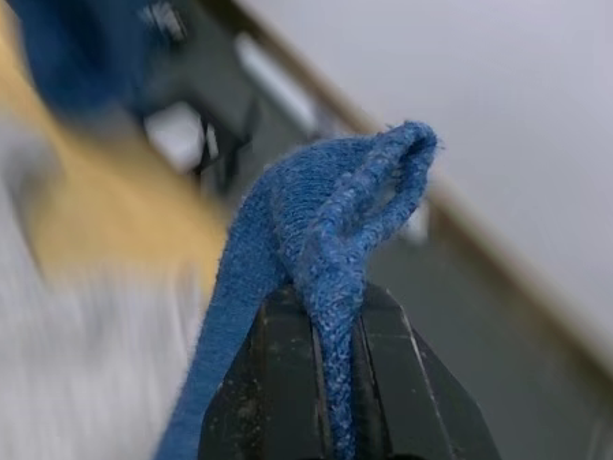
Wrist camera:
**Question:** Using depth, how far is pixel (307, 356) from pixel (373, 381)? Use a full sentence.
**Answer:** Pixel (373, 381) lies at a distance from pixel (307, 356) of about 0.9 centimetres.

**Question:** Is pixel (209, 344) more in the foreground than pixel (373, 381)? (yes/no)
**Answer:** no

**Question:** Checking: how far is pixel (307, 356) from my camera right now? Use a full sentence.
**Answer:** From the viewpoint of this photo, pixel (307, 356) is 6.8 centimetres away.

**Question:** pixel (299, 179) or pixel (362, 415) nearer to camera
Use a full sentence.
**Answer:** Out of pixel (299, 179) and pixel (362, 415), closest to the camera is pixel (362, 415).

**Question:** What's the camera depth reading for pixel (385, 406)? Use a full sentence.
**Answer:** The range from the camera to pixel (385, 406) is 6.3 centimetres.

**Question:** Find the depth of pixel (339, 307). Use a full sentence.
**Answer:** From the viewpoint of this photo, pixel (339, 307) is 7.6 centimetres away.

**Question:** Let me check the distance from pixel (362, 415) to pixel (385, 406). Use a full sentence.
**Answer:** Between pixel (362, 415) and pixel (385, 406), the distance is 0.4 centimetres.

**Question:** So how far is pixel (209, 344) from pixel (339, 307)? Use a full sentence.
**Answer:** In the real scene, pixel (209, 344) and pixel (339, 307) are separated by 3.8 centimetres, point to point.

